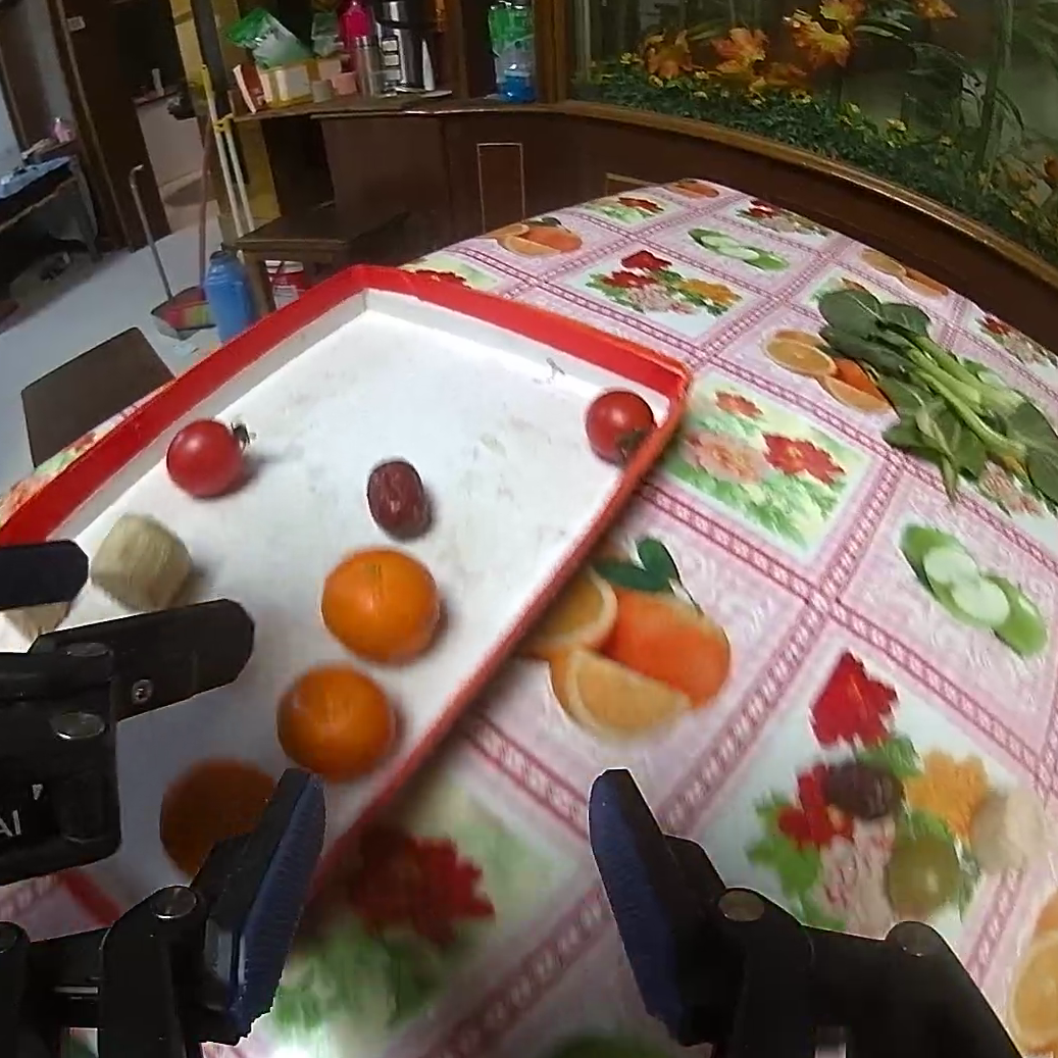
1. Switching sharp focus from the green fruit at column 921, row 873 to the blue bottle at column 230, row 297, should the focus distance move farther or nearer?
Farther.
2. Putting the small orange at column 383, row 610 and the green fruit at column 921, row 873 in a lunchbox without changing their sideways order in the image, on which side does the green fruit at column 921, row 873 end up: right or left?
Right.
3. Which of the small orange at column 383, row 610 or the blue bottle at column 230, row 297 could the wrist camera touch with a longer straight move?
The blue bottle.
